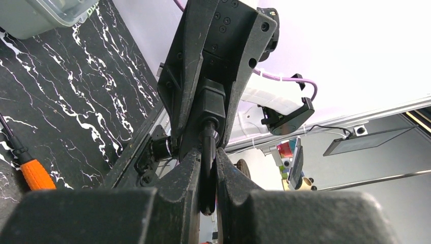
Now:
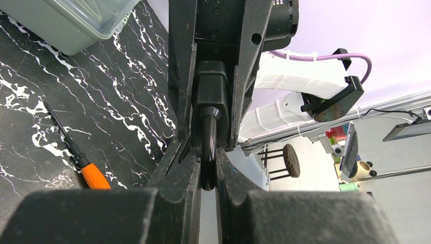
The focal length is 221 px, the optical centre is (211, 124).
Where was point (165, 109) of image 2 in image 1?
[124, 111]
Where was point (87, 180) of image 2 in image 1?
[27, 178]
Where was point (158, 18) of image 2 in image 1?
[122, 19]
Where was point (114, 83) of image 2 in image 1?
[69, 77]
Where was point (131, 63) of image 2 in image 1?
[91, 60]
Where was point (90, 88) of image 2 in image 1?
[40, 78]
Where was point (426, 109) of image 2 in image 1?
[355, 128]
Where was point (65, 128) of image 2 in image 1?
[5, 118]
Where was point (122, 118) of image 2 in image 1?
[76, 115]
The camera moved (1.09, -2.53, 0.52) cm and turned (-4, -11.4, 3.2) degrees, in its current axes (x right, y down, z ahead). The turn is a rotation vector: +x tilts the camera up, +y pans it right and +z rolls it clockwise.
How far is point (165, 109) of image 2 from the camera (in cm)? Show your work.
In image 1: (124, 111)
Lens distortion: small
Corrected for the turn = (124, 111) rotated by (4, 11.4, -3.2) degrees = (170, 100)
Disparity in y = 100 - 109 = -9 px, too small to triangulate
Estimated depth ≈ 60.4 cm
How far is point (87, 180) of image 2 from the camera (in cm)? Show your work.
In image 1: (27, 178)
Lens distortion: small
Corrected for the turn = (27, 178) rotated by (4, 11.4, -3.2) degrees = (96, 164)
Disparity in y = 164 - 180 = -16 px
Pixels from centre = 164 - 124 = 40 px
Depth = (focal length × move down - pixels from centre × move ahead) / disparity = (221 × (-2.53) - 40 × 0.52) / (-16) = (-559.13 - 20.8) / (-16) = -579.93 / (-16) = 36.2 cm
